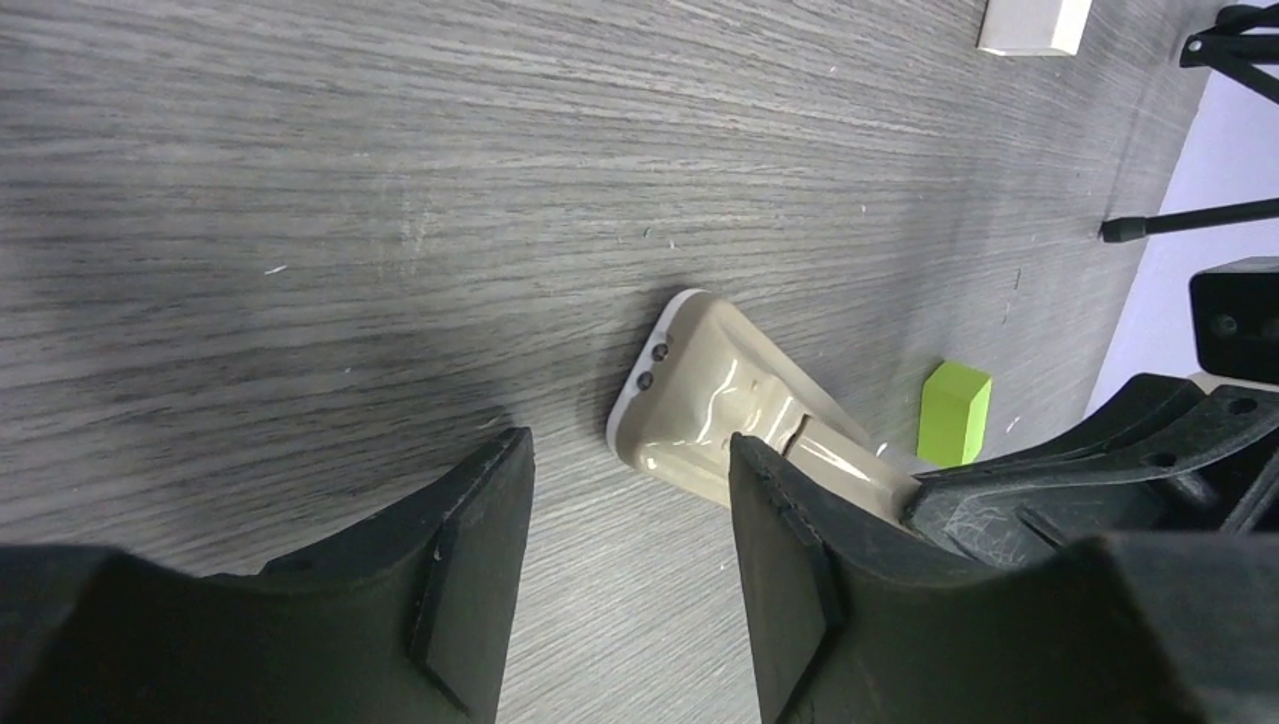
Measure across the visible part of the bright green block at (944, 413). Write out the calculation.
Physical size ≈ 3.0 cm
Endpoints: (922, 410), (985, 420)
Apparent size = sqrt((985 - 922)^2 + (420 - 410)^2) = 64 px
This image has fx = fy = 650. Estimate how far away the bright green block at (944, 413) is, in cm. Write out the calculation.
Distance = focal length * physical size / apparent size = 650 * 3.0 / 64 = 30.5 cm
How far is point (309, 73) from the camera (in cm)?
9.9
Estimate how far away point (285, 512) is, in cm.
11.8
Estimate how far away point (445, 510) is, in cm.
9.7
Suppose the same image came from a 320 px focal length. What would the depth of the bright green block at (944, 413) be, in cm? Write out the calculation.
Distance = focal length * physical size / apparent size = 320 * 3.0 / 64 = 15.0 cm
